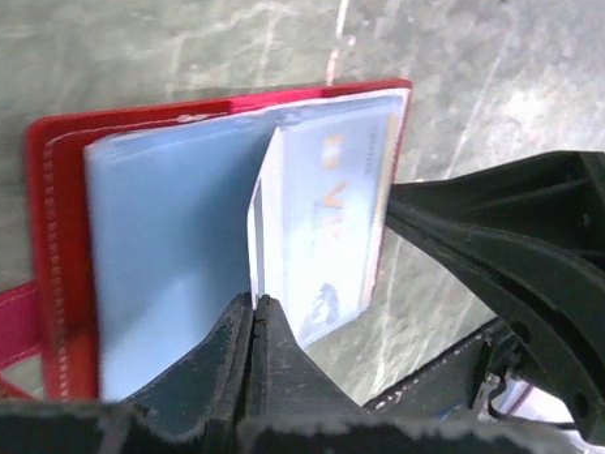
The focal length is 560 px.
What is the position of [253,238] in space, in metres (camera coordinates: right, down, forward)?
(-0.015, 0.004, 0.176)

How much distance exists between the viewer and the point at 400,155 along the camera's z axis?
25.4cm

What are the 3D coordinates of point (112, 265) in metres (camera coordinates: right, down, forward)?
(-0.050, 0.010, 0.146)

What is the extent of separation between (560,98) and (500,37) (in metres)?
0.131

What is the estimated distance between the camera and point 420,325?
0.347 meters

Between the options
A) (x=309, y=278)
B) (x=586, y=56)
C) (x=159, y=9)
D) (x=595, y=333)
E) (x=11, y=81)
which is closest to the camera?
(x=11, y=81)

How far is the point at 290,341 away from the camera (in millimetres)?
108

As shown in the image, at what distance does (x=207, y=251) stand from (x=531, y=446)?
14.4cm

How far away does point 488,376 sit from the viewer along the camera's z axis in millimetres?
474

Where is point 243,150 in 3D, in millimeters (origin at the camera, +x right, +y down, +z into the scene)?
(-18, -22, 167)

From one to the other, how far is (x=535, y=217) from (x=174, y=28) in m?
0.143

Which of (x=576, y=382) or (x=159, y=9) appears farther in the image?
(x=576, y=382)

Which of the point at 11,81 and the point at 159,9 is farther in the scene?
the point at 159,9

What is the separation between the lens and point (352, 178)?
0.671ft

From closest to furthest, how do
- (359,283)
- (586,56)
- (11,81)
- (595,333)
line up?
(11,81)
(595,333)
(359,283)
(586,56)

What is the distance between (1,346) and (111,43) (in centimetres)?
7.8

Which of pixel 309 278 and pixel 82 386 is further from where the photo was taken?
pixel 309 278

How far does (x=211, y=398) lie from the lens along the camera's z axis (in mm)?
80

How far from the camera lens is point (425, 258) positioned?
317mm

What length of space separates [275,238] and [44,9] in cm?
9.7

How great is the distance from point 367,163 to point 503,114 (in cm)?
15.4

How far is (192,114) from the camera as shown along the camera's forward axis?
0.154 m

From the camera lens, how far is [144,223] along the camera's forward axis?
0.149m
